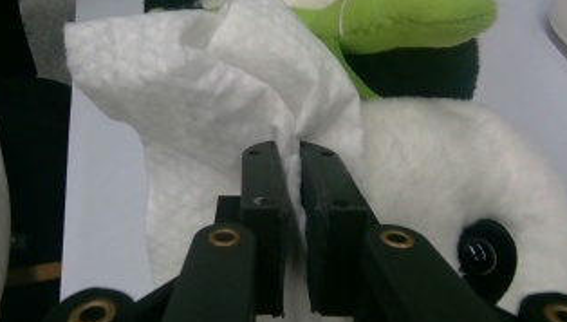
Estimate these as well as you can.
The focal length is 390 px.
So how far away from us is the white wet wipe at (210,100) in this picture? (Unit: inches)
around 4 inches
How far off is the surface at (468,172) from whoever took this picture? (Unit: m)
around 0.13 meters
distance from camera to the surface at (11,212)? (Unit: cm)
around 29 centimeters
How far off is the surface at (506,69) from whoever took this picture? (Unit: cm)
around 28 centimeters
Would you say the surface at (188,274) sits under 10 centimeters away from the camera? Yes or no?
yes
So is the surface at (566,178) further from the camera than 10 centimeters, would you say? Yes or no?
yes
